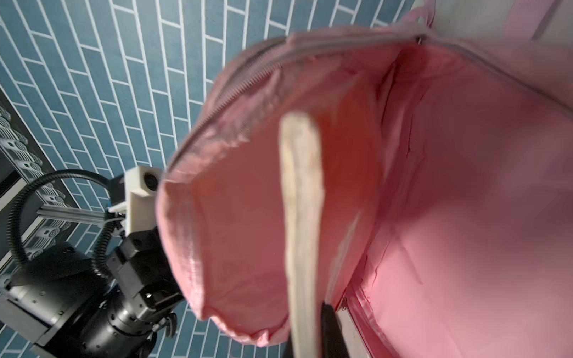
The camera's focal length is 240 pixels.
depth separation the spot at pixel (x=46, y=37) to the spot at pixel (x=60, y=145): 0.20 m
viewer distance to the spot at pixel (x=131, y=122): 0.67 m
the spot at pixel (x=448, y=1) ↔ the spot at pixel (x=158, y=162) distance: 0.79 m
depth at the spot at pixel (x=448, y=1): 0.32 m
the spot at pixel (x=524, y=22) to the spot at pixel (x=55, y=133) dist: 0.98 m
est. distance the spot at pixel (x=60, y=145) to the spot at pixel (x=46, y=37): 0.31 m
